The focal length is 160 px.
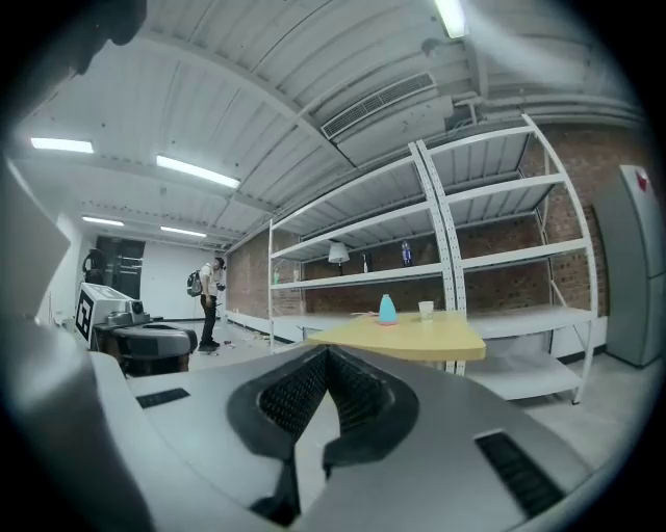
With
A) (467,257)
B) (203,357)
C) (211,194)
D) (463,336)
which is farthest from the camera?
(211,194)

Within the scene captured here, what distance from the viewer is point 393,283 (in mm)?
1618

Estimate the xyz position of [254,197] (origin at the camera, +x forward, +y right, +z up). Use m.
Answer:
(2.915, -1.532, 1.420)

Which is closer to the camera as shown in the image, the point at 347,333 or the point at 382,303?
the point at 347,333

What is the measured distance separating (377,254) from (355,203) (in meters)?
0.625

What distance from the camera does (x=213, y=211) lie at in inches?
123.16

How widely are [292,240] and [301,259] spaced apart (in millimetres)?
641

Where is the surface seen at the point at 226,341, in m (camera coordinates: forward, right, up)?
(2.544, -1.964, -1.426)

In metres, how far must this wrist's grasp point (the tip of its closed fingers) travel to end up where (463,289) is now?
0.994

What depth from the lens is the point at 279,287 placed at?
1856mm

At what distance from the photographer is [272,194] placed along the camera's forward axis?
2890 millimetres

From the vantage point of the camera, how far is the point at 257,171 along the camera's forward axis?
87.20 inches

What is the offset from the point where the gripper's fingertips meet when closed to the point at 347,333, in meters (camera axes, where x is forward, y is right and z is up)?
(0.520, 0.081, -0.223)

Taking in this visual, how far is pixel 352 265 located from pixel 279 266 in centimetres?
163.4

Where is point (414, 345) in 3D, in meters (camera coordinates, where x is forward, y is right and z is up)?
(0.398, 0.249, -0.229)

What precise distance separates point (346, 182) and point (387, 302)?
2065mm

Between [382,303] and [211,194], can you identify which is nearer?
[382,303]

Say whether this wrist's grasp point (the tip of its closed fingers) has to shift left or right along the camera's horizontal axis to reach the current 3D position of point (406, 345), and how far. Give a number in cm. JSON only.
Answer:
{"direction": "right", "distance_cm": 23.4}

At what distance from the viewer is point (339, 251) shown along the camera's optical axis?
151.3 centimetres

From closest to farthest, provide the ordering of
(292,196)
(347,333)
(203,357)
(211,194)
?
1. (347,333)
2. (203,357)
3. (211,194)
4. (292,196)

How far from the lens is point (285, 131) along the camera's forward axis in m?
1.551

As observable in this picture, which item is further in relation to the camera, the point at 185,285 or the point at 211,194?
the point at 185,285

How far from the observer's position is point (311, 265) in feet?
8.060

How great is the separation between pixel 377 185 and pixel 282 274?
228.1cm

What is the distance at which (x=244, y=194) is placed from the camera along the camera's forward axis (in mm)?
2740

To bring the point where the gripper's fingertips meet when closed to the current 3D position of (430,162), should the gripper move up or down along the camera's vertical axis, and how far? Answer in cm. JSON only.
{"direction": "up", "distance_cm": 78.6}

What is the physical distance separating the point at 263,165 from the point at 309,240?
162.8cm
